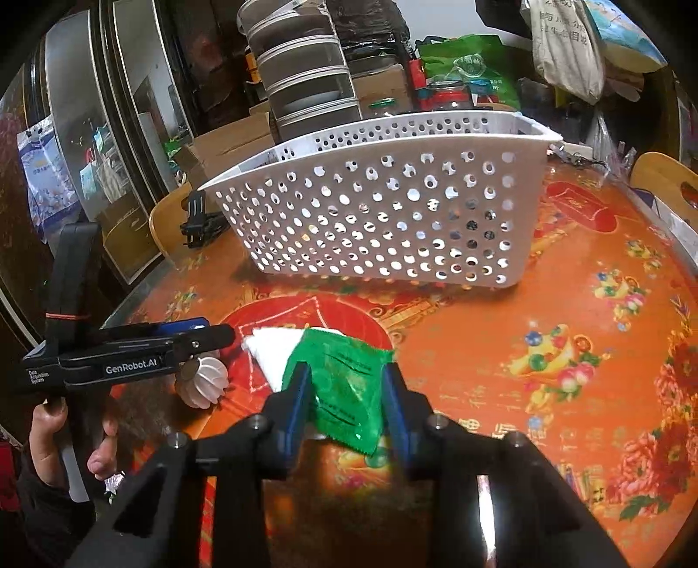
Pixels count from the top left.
Operator: Need depth of the green-and-white packet at x=335, y=375 from the camera. Measure in meters.
Robot: Approx. 0.141 m.
Operator: Need depth of the spot at x=249, y=142 from the camera. Measure in meters.
Robot: Approx. 0.514 m.
Operator: Need depth of the spot at x=319, y=140 from the camera. Measure in meters.
Robot: Approx. 0.339 m.
Operator: Need depth of the spot at x=251, y=96 from the camera. Measure in meters.
Robot: Approx. 0.971 m.
Operator: Need depth of the spot at x=443, y=396 from the camera. Measure in meters.
Robot: Approx. 0.146 m.
Operator: Need depth of the spot at x=230, y=85 from the camera. Measure in meters.
Robot: Approx. 0.914 m.
